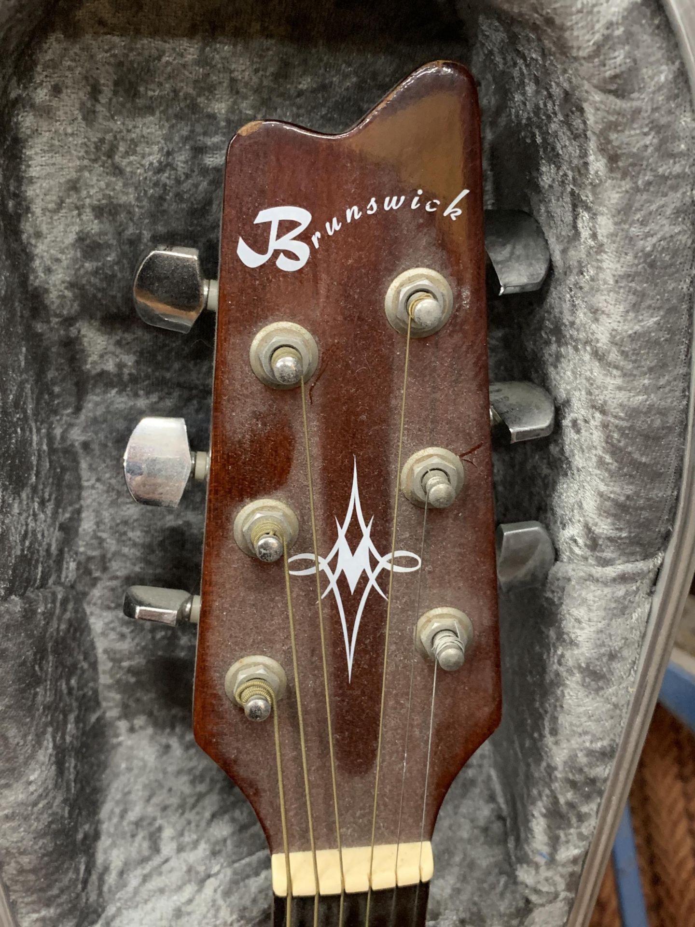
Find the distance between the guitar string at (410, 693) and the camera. The guitar string at (410, 693) sits about 27.2 cm away.
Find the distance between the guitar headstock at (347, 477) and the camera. The guitar headstock at (347, 477) sits about 25.2 cm away.
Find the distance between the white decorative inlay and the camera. The white decorative inlay sits about 25.9 cm away.
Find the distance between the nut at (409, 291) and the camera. The nut at (409, 291) sits about 23.6 cm away.
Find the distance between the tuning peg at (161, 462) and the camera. The tuning peg at (161, 462) sits about 25.3 cm away.
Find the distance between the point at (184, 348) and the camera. The point at (184, 348) sits about 29.9 cm away.
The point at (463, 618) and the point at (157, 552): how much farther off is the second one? 5.5 cm more distance.
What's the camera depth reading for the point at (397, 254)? 23.7 cm from the camera.
